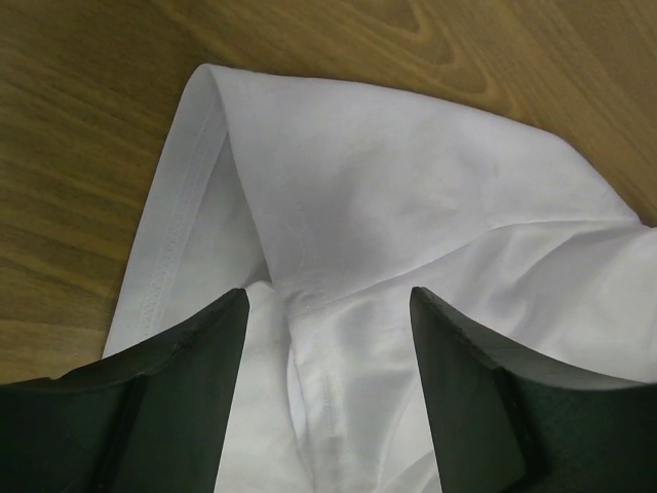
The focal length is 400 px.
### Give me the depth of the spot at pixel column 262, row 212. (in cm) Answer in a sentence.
Measured from the camera, the spot at pixel column 262, row 212 is 17.0 centimeters away.

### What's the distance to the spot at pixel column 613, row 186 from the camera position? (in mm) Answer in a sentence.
Seen from the camera, the spot at pixel column 613, row 186 lies at a depth of 268 millimeters.

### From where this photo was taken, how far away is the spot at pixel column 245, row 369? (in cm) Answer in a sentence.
The camera is separated from the spot at pixel column 245, row 369 by 18.8 centimeters.

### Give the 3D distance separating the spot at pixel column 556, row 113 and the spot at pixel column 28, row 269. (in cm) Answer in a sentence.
The distance of the spot at pixel column 556, row 113 from the spot at pixel column 28, row 269 is about 26.7 centimeters.

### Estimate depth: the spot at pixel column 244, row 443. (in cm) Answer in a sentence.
Looking through the camera, the spot at pixel column 244, row 443 is about 20.0 centimeters away.

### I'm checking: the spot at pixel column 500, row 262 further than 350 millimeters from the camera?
no

